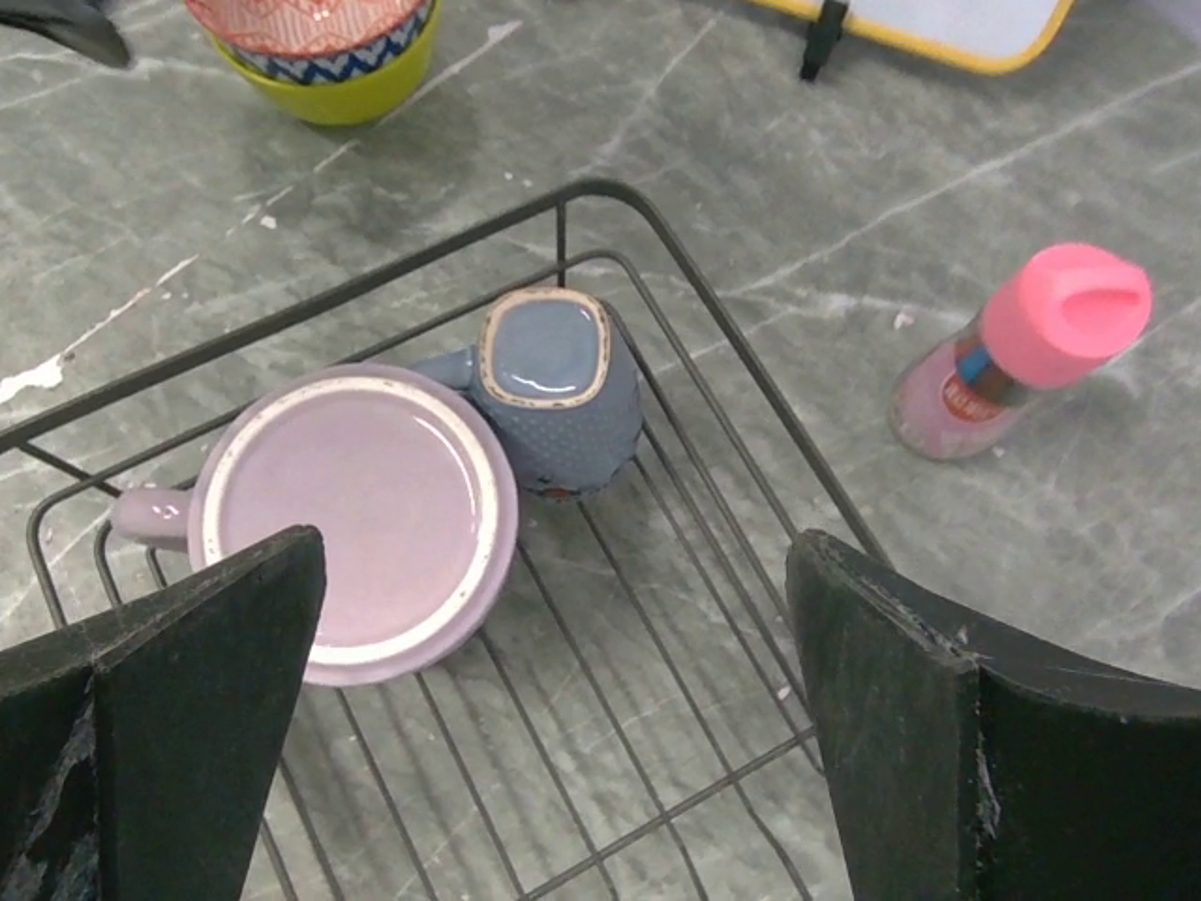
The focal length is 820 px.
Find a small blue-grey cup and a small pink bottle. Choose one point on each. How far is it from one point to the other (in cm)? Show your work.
Small blue-grey cup: at (545, 374), depth ≈ 26.0 cm
Small pink bottle: at (1064, 318), depth ≈ 25.9 cm
Difference in the image plane ≈ 16.8 cm
Depth difference = 26.0 − 25.9 = 0.1 cm
Distance = √(difference in the image plane² + depth difference²) = √(16.8² + 0.1²) = 16.8 cm
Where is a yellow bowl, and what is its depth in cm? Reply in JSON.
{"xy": [351, 102], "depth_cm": 38.4}
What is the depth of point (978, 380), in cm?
30.5
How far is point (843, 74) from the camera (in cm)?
43.9
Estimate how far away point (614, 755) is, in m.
0.337
